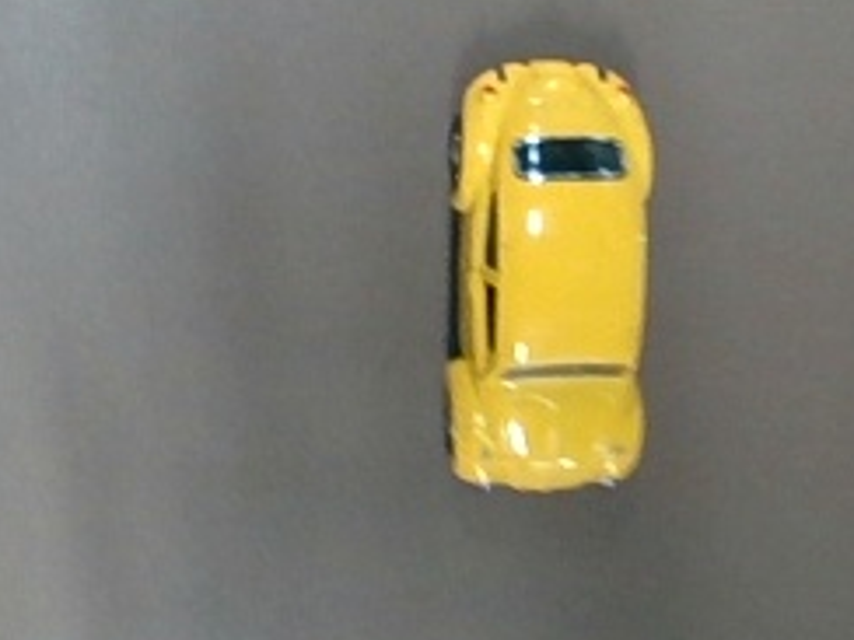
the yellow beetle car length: 10cm
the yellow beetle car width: 5cm
